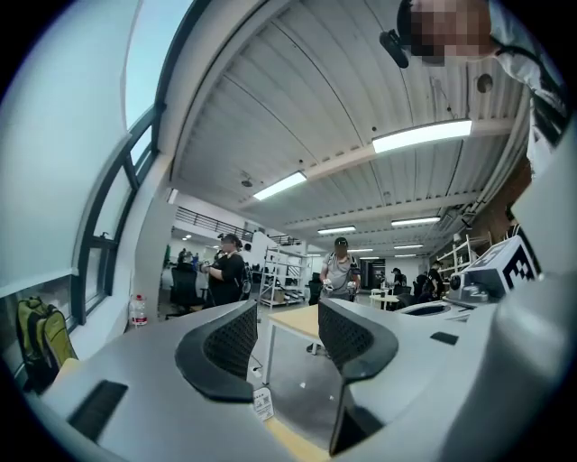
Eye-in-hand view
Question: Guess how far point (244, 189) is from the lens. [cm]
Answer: Roughly 305 centimeters.

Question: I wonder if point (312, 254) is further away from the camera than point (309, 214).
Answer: Yes

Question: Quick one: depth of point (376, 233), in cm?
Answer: That's 443 centimeters.

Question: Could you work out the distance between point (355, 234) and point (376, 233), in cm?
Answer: Roughly 76 centimeters.

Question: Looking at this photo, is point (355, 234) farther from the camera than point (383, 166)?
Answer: Yes

